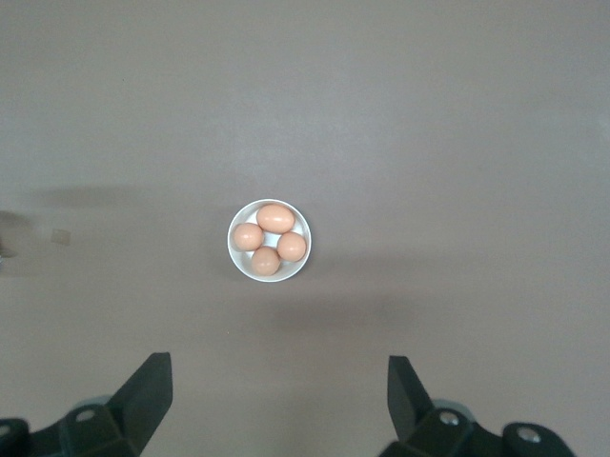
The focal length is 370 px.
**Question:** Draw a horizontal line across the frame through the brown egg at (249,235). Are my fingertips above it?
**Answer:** No.

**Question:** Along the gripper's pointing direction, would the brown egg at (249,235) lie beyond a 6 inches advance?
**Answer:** Yes.

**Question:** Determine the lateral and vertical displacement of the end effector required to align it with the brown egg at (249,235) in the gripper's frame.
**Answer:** Left: 3 inches, then up: 0 inches.

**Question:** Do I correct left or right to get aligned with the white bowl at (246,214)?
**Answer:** Left.

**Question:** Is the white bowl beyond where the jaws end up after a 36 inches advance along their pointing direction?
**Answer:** No.

